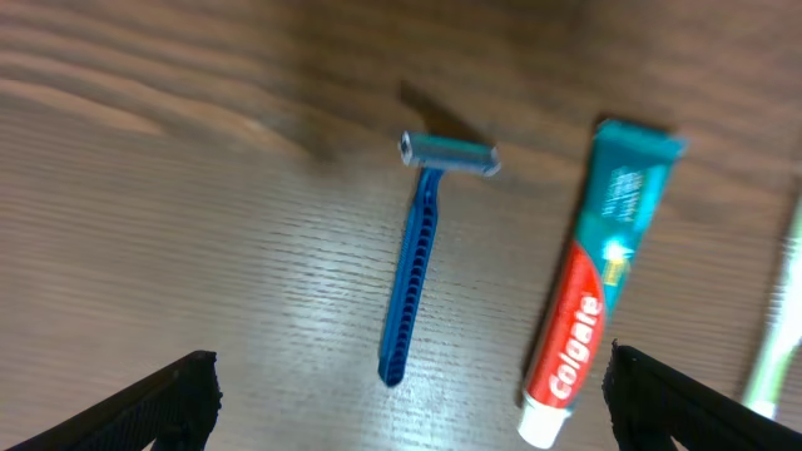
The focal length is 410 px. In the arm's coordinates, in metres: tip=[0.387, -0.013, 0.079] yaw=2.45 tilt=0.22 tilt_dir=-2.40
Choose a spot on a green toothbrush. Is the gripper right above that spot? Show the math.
Green toothbrush: at (783, 331)
Where the gripper would land: (394, 255)
Gap right in the picture ≈ 0.187 m
Gap up in the picture ≈ -0.037 m
Picture right, in the arm's axes = (cos(yaw), sin(yaw)) = (cos(2.45), sin(2.45)) = (-0.770, 0.638)
Picture up, in the arm's axes = (-sin(yaw), cos(yaw)) = (-0.638, -0.770)
Move = gap right × picture right + gap up × picture up = 0.187 × (-0.770, 0.638) + (-0.037) × (-0.638, -0.770) = (-0.120, 0.148) m
New position = tip + move = (0.387, -0.013) + (-0.120, 0.148) = (0.267, 0.135) m
Length of the move = √((-0.120)² + 0.148²) = 0.191 m
Lined up (within 0.02 m)? 0.191 ≥ 0.02, so no
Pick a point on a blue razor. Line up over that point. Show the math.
Blue razor: at (439, 154)
Where the gripper would land: (394, 255)
Gap right in the picture ≈ 0.017 m
Gap up in the picture ≈ 0.045 m
Picture right, in the arm's axes = (cos(yaw), sin(yaw)) = (cos(2.45), sin(2.45)) = (-0.770, 0.638)
Picture up, in the arm's axes = (-sin(yaw), cos(yaw)) = (-0.638, -0.770)
Move = gap right × picture right + gap up × picture up = 0.017 × (-0.770, 0.638) + 0.045 × (-0.638, -0.770) = (-0.042, -0.024) m
New position = tip + move = (0.387, -0.013) + (-0.042, -0.024) = (0.345, -0.037) m
Length of the move = √((-0.042)² + (-0.024)²) = 0.048 m
Lined up before moving (within 0.02 m)? 0.048 ≥ 0.02, so no
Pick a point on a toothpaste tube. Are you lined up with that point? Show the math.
Toothpaste tube: at (635, 152)
Where the gripper would land: (394, 255)
Gap right in the picture ≈ 0.097 m
Gap up in the picture ≈ 0.047 m
Picture right, in the arm's axes = (cos(yaw), sin(yaw)) = (cos(2.45), sin(2.45)) = (-0.770, 0.638)
Picture up, in the arm's axes = (-sin(yaw), cos(yaw)) = (-0.638, -0.770)
Move = gap right × picture right + gap up × picture up = 0.097 × (-0.770, 0.638) + 0.047 × (-0.638, -0.770) = (-0.105, 0.026) m
New position = tip + move = (0.387, -0.013) + (-0.105, 0.026) = (0.282, 0.013) m
Length of the move = √((-0.105)² + 0.026²) = 0.108 m
Lined up (within 0.02 m)? 0.108 ≥ 0.02, so no
